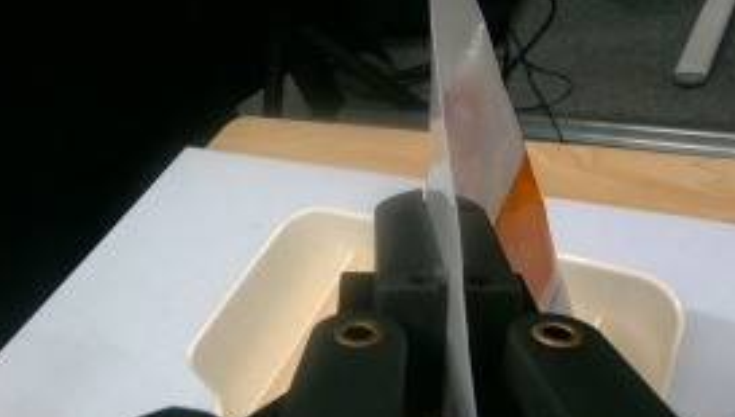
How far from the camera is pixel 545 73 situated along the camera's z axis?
158.2 centimetres

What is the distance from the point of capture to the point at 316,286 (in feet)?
1.27

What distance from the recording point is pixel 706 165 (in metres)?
0.43

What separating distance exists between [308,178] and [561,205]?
23.7cm

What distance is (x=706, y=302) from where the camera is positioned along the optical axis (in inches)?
13.39

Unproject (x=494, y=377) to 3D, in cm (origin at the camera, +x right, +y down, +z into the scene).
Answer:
(1.8, 2.4, 8.1)

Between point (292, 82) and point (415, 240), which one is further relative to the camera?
point (292, 82)

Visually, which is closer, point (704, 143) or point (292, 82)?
point (704, 143)

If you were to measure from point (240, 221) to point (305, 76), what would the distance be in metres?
1.23

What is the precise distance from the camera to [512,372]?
71 mm

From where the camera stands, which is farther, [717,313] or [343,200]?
[343,200]

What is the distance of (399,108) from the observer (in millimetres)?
1688

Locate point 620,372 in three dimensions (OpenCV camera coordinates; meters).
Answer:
(0.028, 0.018, 0.065)

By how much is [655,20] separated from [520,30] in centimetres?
36.4

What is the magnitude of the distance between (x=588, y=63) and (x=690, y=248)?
51.50 inches

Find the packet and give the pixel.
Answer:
(464,135)

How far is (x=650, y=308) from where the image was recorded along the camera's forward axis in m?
0.27

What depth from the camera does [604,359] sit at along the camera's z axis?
6.8 cm
